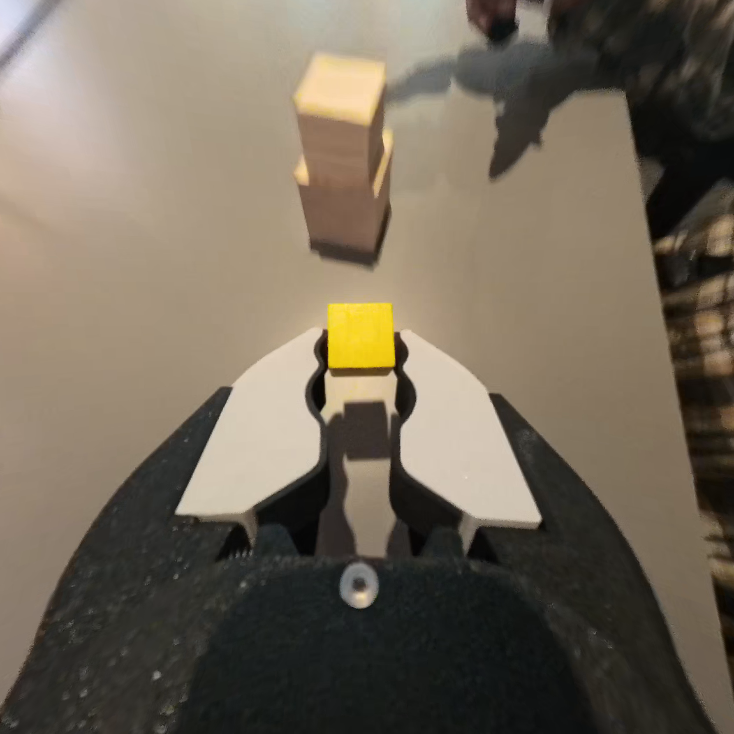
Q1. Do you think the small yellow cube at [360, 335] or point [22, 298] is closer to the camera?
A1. That would be the small yellow cube at [360, 335].

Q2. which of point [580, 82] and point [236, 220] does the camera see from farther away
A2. That would be point [580, 82].

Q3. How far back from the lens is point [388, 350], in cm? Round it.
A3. I'd estimate 12 centimeters.

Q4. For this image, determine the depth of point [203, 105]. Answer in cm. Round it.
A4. Around 29 centimeters.

